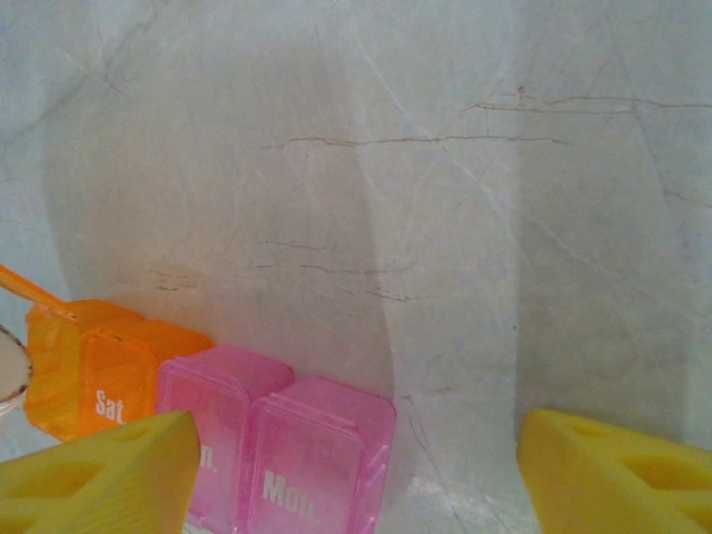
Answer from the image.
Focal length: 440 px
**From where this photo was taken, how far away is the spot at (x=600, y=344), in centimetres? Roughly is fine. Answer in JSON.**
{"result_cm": 9}

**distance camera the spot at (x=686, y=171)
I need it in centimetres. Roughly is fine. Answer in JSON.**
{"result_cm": 8}

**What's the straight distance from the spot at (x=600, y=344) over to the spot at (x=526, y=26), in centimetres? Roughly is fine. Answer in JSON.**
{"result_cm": 7}

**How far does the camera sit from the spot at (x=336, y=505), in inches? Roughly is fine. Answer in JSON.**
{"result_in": 3}

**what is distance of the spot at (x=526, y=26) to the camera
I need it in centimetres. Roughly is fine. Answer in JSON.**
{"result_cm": 9}

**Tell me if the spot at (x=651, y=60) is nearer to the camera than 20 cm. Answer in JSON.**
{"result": true}

